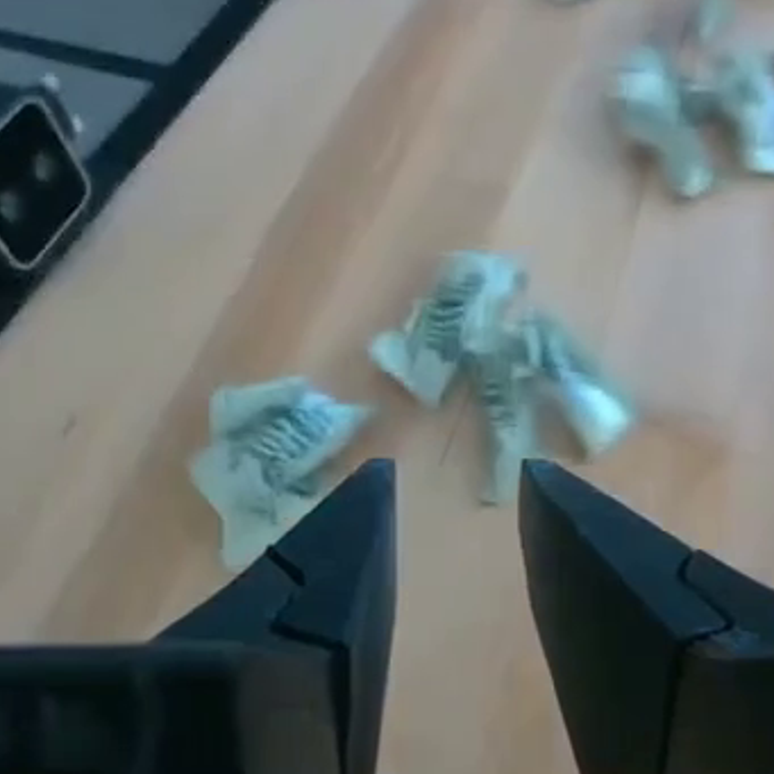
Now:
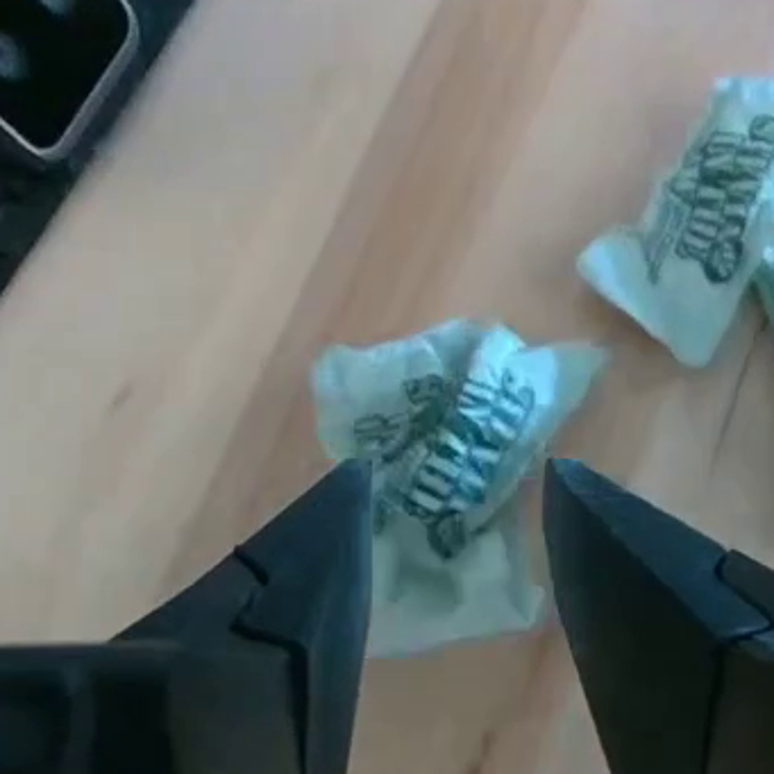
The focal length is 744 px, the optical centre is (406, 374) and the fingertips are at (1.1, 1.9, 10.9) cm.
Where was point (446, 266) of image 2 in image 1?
[291, 345]
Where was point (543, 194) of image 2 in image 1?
[351, 309]
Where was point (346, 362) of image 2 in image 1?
[231, 393]
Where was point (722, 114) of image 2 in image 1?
[450, 270]
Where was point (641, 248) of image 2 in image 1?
[405, 342]
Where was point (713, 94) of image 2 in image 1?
[445, 259]
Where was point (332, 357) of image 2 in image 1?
[223, 391]
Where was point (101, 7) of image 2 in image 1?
[70, 179]
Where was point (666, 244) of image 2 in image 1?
[419, 340]
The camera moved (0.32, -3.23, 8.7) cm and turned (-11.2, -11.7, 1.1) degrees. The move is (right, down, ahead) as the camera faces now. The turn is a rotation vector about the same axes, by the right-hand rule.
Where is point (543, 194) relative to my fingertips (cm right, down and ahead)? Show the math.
In image 1: (351, 309)
Lens distortion: small
With the camera's turn undone = (351, 309) rotated by (11.2, 11.7, -1.1) degrees = (502, 156)
Parallax in x = 502 - 543 = -41 px
Pixels from centre = 502 - 406 = 96 px
Depth = (focal length * move right - pixels from centre * move ahead) / parallax = (744 * 0.32 - 96 * 8.7) / (-41) = (238.08 - 835.2) / (-41) = -597.12 / (-41) = 14.6 cm
Right of the camera = (x - centre x) * depth / focal length = (543 - 406) * 14.6 / 744 = 2.7 cm
Down from the camera = (y - centre y) * depth / focal length = (194 - 374) * 14.6 / 744 = -3.5 cm
Offset = (right, down, depth) - fingertips = (2.7, -3.5, 14.6) - (1.1, 1.9, 10.9) = (1.6, -5.4, 3.7) cm
Between the fingers? no
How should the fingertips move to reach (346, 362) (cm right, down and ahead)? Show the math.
In image 1: (231, 393)
Lens distortion: small
With the camera's turn undone = (231, 393) rotated by (11.2, 11.7, -1.1) degrees = (384, 249)
Parallax in y = 249 - 362 = -113 px
Pixels from centre = 249 - 374 = -125 px
Depth = (focal length * move down - pixels from centre * move ahead) / parallax = (744 * (-3.23) - (-125) * 8.7) / (-113) = (-2403.12 - (-1087.5)) / (-113) = -1315.62 / (-113) = 11.6 cm
Right of the camera = (x - centre x) * depth / focal length = (346 - 406) * 11.6 / 744 = -0.9 cm
Down from the camera = (y - centre y) * depth / focal length = (362 - 374) * 11.6 / 744 = -0.2 cm
Offset = (right, down, depth) - fingertips = (-0.9, -0.2, 11.6) - (1.1, 1.9, 10.9) = (-2.0, -2.1, 0.7) cm
Between the fingers? maybe
